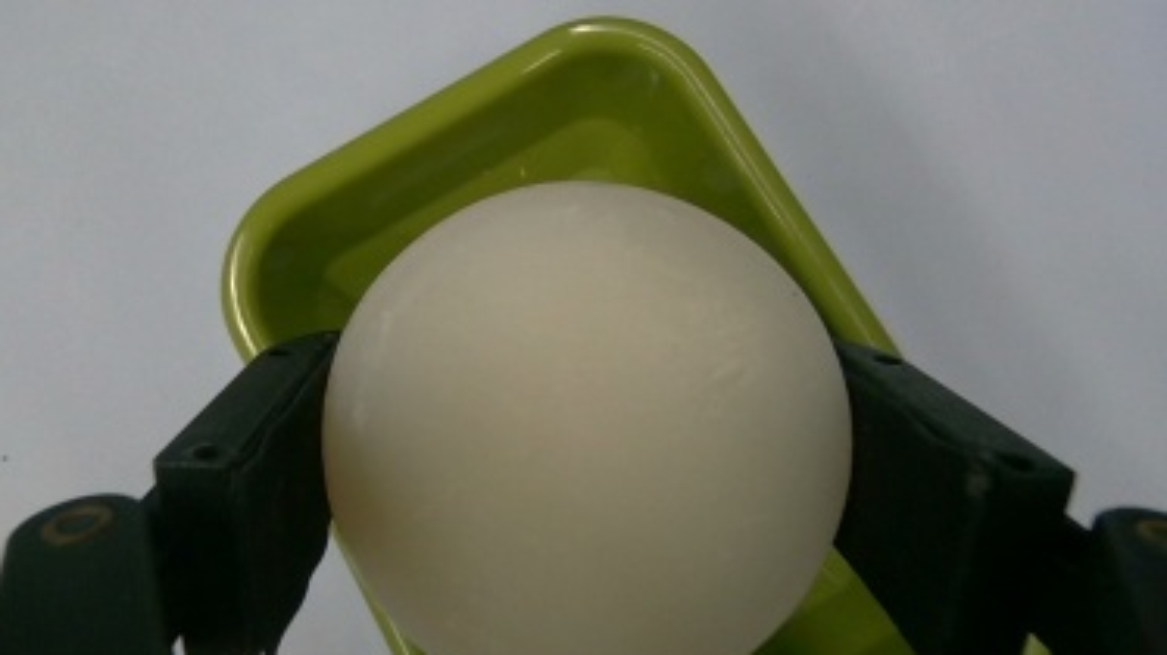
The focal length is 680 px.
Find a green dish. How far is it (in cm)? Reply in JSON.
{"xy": [600, 104], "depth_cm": 12.5}
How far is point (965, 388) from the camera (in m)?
0.137
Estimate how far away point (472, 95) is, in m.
0.114
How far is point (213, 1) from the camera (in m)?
0.162
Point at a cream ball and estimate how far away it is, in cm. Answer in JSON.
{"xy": [585, 425], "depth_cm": 7.2}
